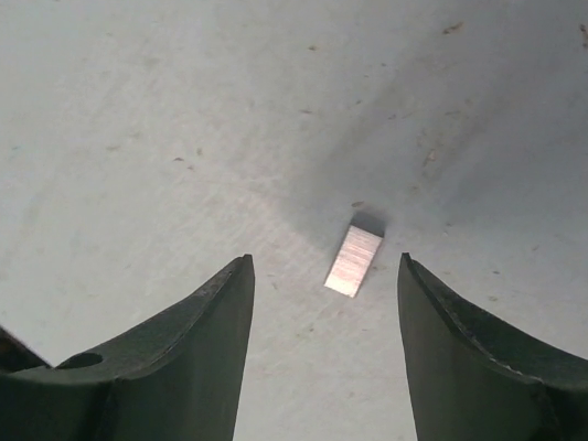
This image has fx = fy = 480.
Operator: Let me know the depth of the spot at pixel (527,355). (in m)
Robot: Roughly 0.073 m.
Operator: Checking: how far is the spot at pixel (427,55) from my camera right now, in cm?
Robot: The camera is 14.0 cm from the spot at pixel (427,55).
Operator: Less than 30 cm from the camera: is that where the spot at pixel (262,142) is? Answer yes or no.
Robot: yes
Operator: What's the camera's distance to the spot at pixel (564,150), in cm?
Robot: Close to 14.1 cm.
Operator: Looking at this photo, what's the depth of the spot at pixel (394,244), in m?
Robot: Approximately 0.166 m.
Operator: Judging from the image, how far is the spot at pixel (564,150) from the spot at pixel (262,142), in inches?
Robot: Best guess: 3.8 in.
